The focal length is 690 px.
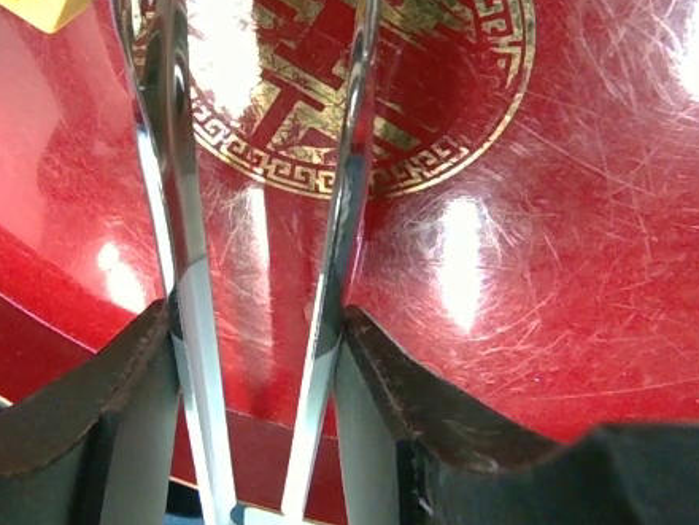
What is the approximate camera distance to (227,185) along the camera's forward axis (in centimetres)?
14.7

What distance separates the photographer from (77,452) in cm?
6.6

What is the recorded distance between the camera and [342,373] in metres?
0.122

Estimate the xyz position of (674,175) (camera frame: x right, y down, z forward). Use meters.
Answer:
(0.056, -0.015, 0.126)

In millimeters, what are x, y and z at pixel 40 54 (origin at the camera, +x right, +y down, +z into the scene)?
(-63, -42, 131)

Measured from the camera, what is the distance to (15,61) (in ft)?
0.437

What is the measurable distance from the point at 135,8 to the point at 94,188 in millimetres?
71

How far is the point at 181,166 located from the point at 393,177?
1.78 inches

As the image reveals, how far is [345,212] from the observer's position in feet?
0.424

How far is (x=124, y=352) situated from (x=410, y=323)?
3.31 inches

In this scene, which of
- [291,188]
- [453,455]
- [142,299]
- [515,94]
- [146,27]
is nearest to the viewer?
[453,455]

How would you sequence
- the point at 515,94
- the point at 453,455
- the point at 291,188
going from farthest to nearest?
1. the point at 291,188
2. the point at 515,94
3. the point at 453,455

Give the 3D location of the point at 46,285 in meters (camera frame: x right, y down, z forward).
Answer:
(-0.089, 0.007, 0.194)

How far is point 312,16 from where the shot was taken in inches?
4.45

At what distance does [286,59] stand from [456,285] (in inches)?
2.61

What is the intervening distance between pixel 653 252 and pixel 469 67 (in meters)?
0.055

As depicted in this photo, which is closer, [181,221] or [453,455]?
[453,455]

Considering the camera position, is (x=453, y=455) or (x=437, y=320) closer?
(x=453, y=455)

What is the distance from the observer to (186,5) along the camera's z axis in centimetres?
10.4

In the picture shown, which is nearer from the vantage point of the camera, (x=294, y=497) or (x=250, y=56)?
(x=250, y=56)

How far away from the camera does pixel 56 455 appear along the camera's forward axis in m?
0.062

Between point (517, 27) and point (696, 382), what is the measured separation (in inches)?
3.94

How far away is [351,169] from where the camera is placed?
0.413 ft
